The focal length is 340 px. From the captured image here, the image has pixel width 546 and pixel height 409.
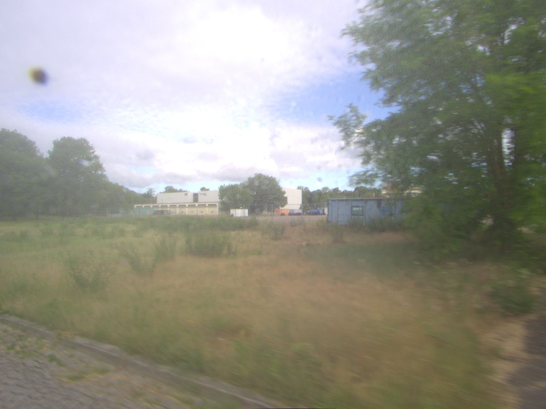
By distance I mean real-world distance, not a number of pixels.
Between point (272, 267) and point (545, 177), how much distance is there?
213 inches

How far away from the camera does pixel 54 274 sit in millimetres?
8186

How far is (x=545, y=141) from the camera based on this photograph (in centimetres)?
385

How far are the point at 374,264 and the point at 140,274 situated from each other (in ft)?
17.5

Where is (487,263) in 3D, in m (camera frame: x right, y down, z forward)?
(4.02, 1.07, 6.05)

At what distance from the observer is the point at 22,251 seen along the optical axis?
42.5 feet

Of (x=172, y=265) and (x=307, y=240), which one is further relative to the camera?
(x=307, y=240)

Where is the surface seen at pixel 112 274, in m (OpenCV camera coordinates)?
(-3.67, 1.55, 7.91)

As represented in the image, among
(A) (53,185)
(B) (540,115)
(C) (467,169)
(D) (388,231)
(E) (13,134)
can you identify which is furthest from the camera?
(E) (13,134)

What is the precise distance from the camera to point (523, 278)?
4990 millimetres

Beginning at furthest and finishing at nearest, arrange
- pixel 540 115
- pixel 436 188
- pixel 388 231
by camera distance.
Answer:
pixel 388 231
pixel 436 188
pixel 540 115

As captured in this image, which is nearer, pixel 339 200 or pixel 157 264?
pixel 157 264

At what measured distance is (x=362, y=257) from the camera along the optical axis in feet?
27.1

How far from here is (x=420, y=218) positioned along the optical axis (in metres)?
5.54

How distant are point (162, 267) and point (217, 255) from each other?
2.05m

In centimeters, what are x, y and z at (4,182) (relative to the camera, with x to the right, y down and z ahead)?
(-3924, -304, 5158)

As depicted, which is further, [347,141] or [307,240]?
[307,240]

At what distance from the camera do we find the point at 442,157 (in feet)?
21.9

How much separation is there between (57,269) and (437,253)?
8923 millimetres

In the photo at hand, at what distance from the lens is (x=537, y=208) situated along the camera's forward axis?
4.32 meters

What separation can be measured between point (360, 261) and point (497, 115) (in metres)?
4.06

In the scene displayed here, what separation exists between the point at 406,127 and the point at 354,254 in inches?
133

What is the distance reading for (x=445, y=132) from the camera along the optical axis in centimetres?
708
